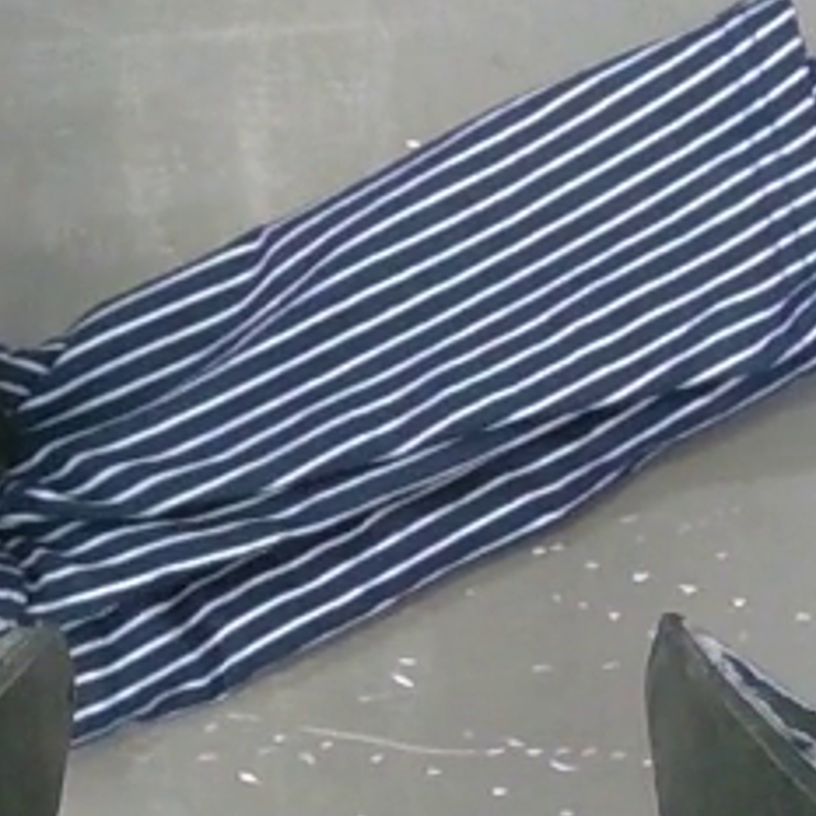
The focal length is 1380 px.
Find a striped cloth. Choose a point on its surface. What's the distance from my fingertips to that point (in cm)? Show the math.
Where the fingertips would meet: pixel (357, 675), depth ≈ 14.9 cm
Striped cloth: pixel (386, 386), depth ≈ 31.5 cm
Ahead = object depth − fingertip depth = 31.5 − 14.9 = 16.6 cm
Right of the fingertips ≈ 0.3 cm
Down from the fingertips ≈ -4.3 cm
Distance = √(ahead² + right² + down²) = √(16.6² + 0.3² + (-4.3)²) = 17.2 cm
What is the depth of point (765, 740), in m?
0.112
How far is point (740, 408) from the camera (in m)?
0.331
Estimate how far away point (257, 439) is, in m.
0.308
